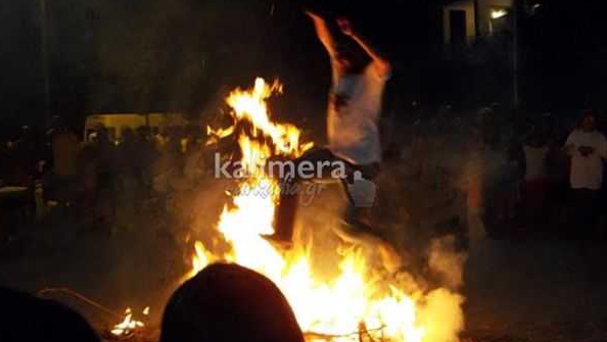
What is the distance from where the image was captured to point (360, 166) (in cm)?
557

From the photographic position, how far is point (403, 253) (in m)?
5.80

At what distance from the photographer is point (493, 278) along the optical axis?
320 inches

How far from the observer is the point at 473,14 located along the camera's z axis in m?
24.3

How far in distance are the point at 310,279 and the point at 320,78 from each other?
6.13m

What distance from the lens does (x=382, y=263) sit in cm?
578

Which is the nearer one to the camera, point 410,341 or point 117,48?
point 410,341

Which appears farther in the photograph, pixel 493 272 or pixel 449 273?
pixel 493 272

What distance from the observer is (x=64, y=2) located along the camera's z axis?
38.3 ft

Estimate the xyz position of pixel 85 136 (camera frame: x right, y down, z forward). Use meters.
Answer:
(-4.18, -0.67, 14.28)

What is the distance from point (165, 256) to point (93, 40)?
13.9 feet

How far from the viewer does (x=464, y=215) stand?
382 inches

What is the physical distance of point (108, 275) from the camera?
28.3 ft

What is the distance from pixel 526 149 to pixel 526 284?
373cm

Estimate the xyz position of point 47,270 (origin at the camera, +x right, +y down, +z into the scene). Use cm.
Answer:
(-310, 120, 898)

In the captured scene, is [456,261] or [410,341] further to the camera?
[456,261]

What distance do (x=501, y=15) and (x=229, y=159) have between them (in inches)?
724

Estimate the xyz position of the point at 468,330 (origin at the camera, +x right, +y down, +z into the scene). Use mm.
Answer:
(1365, 1319, 6176)

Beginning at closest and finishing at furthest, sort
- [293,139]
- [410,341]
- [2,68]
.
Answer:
[410,341]
[293,139]
[2,68]

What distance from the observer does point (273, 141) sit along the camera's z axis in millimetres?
6466

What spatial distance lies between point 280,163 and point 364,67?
1.04 metres

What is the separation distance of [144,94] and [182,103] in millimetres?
653

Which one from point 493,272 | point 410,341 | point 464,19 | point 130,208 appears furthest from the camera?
point 464,19
